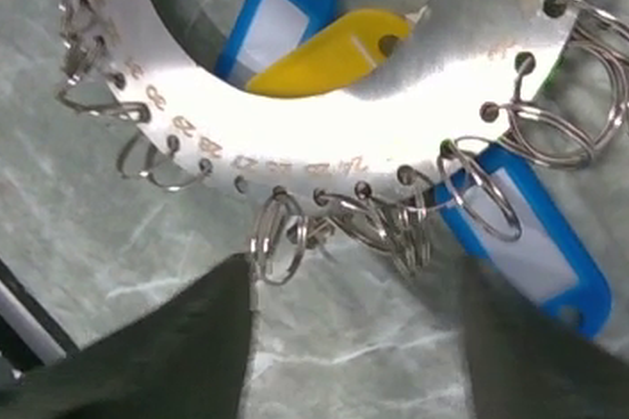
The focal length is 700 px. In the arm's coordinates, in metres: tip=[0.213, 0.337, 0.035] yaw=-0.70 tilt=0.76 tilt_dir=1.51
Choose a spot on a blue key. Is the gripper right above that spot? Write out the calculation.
Blue key: at (291, 0)
Going straight down, the gripper lands at: (389, 247)
Offset right in the picture ≈ -0.024 m
Offset up in the picture ≈ 0.055 m
Picture right, in the arm's axes = (cos(yaw), sin(yaw)) = (cos(-0.70), sin(-0.70)) = (0.765, -0.644)
Picture up, in the arm's axes = (-sin(yaw), cos(yaw)) = (0.644, 0.765)
Move = offset right · picture right + offset up · picture up = -0.024 · (0.765, -0.644) + 0.055 · (0.644, 0.765) = (0.017, 0.058) m
New position = tip + move = (0.213, 0.337) + (0.017, 0.058) = (0.230, 0.395) m
Distance to move = √(0.017² + 0.058²) = 0.060 m
Lined up (within 0.02 m)? 0.060 ≥ 0.02, so no
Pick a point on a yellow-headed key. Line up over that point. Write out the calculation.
Yellow-headed key: at (359, 40)
Going straight down, the gripper lands at: (389, 247)
Offset right in the picture ≈ -0.006 m
Offset up in the picture ≈ 0.047 m
Picture right, in the arm's axes = (cos(yaw), sin(yaw)) = (cos(-0.70), sin(-0.70)) = (0.765, -0.644)
Picture up, in the arm's axes = (-sin(yaw), cos(yaw)) = (0.644, 0.765)
Move = offset right · picture right + offset up · picture up = -0.006 · (0.765, -0.644) + 0.047 · (0.644, 0.765) = (0.026, 0.040) m
New position = tip + move = (0.213, 0.337) + (0.026, 0.040) = (0.239, 0.377) m
Distance to move = √(0.026² + 0.040²) = 0.048 m
Lined up before the move (within 0.02 m)? 0.048 ≥ 0.02, so no
